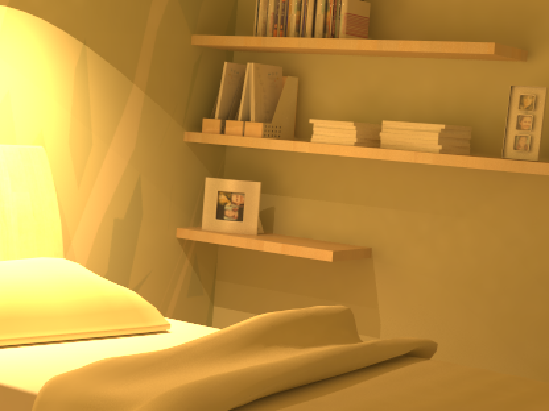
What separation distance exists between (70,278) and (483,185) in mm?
1722

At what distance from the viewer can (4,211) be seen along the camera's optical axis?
12.5 ft

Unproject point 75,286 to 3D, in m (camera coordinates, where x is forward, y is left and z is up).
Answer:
(3.38, 0.57, -0.23)

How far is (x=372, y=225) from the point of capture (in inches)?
184

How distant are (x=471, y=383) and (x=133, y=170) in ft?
6.53

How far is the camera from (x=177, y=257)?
486 centimetres

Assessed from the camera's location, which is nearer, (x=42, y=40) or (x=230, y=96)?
(x=42, y=40)

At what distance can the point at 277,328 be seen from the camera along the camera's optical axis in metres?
3.21

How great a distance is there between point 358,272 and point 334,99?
27.7 inches

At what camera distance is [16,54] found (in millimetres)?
3986

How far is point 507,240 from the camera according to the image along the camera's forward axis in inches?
171

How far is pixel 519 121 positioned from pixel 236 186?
121 cm

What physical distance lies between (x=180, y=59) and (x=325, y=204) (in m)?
0.84

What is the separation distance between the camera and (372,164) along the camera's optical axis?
4665 mm

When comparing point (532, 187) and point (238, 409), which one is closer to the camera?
point (238, 409)

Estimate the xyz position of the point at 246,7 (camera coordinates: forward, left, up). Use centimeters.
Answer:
(499, 12, 85)

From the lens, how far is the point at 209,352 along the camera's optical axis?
296cm

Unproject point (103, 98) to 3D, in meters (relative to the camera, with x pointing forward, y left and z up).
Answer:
(4.38, 0.64, 0.41)

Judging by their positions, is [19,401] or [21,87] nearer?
[19,401]

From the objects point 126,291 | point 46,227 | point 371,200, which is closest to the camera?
point 126,291

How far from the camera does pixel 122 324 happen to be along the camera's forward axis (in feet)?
11.2

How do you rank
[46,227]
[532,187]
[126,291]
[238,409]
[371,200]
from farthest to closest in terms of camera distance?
[371,200] → [532,187] → [46,227] → [126,291] → [238,409]

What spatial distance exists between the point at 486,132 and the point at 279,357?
1650mm
